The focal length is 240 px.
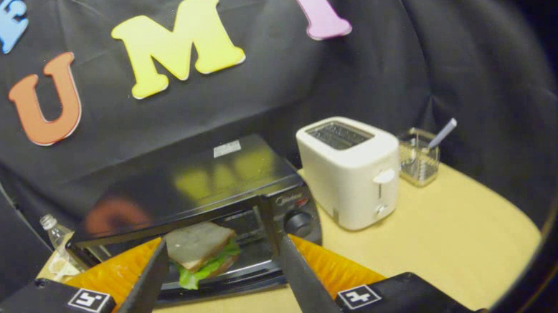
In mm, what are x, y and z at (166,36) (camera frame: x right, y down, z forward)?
(-309, -417, 542)

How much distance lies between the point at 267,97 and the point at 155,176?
42.7 cm

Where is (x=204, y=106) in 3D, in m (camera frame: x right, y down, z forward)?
(-0.211, -0.168, 0.632)

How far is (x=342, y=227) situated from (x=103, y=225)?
0.411 metres

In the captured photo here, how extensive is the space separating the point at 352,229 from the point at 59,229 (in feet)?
1.707

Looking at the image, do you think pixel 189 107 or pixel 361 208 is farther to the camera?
pixel 189 107

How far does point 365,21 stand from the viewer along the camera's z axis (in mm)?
676

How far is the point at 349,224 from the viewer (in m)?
0.397

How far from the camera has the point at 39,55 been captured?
0.386 meters

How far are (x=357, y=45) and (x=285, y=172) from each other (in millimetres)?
679

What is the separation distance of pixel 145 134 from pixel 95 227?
0.443 meters

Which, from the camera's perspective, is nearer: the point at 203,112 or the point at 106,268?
the point at 106,268

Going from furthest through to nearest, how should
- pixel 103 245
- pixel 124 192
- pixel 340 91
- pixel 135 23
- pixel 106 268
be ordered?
1. pixel 340 91
2. pixel 135 23
3. pixel 124 192
4. pixel 103 245
5. pixel 106 268

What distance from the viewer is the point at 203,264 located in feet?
1.110

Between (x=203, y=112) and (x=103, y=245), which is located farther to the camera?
(x=203, y=112)

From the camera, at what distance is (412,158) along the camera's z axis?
46.8 centimetres

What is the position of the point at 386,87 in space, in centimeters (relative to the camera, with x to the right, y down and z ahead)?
(43.2, -28.6, 77.7)

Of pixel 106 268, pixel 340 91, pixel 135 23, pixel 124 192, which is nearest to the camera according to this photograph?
pixel 106 268

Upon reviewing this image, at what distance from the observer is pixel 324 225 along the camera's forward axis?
440 mm

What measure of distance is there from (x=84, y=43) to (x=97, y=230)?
68.5 cm

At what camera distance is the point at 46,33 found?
36.2cm

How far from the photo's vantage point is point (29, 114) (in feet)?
1.430

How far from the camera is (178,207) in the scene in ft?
0.837
